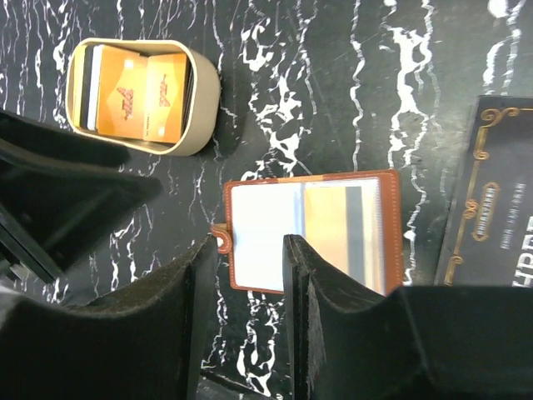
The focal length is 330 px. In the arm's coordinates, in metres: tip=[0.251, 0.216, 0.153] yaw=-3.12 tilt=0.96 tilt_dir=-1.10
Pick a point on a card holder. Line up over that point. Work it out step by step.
Card holder: at (326, 208)
Where the gripper would land: (338, 217)
Error right in the image ≈ -0.010 m
Error up in the image ≈ 0.007 m
Image right, in the arm's axes = (cos(yaw), sin(yaw)) = (cos(-3.12), sin(-3.12)) = (-1.000, -0.022)
Image up, in the arm's axes = (-sin(yaw), cos(yaw)) = (0.022, -1.000)
Move = error right * image right + error up * image up = -0.010 * (-1.000, -0.022) + 0.007 * (0.022, -1.000) = (0.010, -0.007) m
Target = tip + move = (0.251, 0.216) + (0.010, -0.007) = (0.261, 0.209) m
Distance to move = sqrt(0.010^2 + (-0.007)^2) = 0.012 m
Already lined up (within 0.02 m)? 0.012 < 0.02, so yes
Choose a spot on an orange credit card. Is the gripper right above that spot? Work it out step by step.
Orange credit card: at (167, 70)
Where the gripper would land: (338, 217)
Error right in the image ≈ -0.168 m
Error up in the image ≈ 0.138 m
Image right, in the arm's axes = (cos(yaw), sin(yaw)) = (cos(-3.12), sin(-3.12)) = (-1.000, -0.022)
Image up, in the arm's axes = (-sin(yaw), cos(yaw)) = (0.022, -1.000)
Move = error right * image right + error up * image up = -0.168 * (-1.000, -0.022) + 0.138 * (0.022, -1.000) = (0.171, -0.134) m
Target = tip + move = (0.251, 0.216) + (0.171, -0.134) = (0.422, 0.082) m
Distance to move = sqrt(0.171^2 + (-0.134)^2) = 0.217 m
Lined up (within 0.02 m)? 0.217 >= 0.02, so no
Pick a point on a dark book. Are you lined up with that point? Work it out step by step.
Dark book: at (487, 245)
Where the gripper would land: (338, 217)
Error right in the image ≈ 0.101 m
Error up in the image ≈ -0.013 m
Image right, in the arm's axes = (cos(yaw), sin(yaw)) = (cos(-3.12), sin(-3.12)) = (-1.000, -0.022)
Image up, in the arm's axes = (-sin(yaw), cos(yaw)) = (0.022, -1.000)
Move = error right * image right + error up * image up = 0.101 * (-1.000, -0.022) + (-0.013) * (0.022, -1.000) = (-0.101, 0.011) m
Target = tip + move = (0.251, 0.216) + (-0.101, 0.011) = (0.150, 0.227) m
Distance to move = sqrt((-0.101)^2 + 0.011^2) = 0.102 m
Lined up (within 0.02 m)? 0.102 >= 0.02, so no
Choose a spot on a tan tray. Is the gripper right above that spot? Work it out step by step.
Tan tray: at (196, 133)
Where the gripper would land: (338, 217)
Error right in the image ≈ -0.124 m
Error up in the image ≈ 0.072 m
Image right, in the arm's axes = (cos(yaw), sin(yaw)) = (cos(-3.12), sin(-3.12)) = (-1.000, -0.022)
Image up, in the arm's axes = (-sin(yaw), cos(yaw)) = (0.022, -1.000)
Move = error right * image right + error up * image up = -0.124 * (-1.000, -0.022) + 0.072 * (0.022, -1.000) = (0.126, -0.069) m
Target = tip + move = (0.251, 0.216) + (0.126, -0.069) = (0.377, 0.147) m
Distance to move = sqrt(0.126^2 + (-0.069)^2) = 0.144 m
Lined up (within 0.02 m)? 0.144 >= 0.02, so no
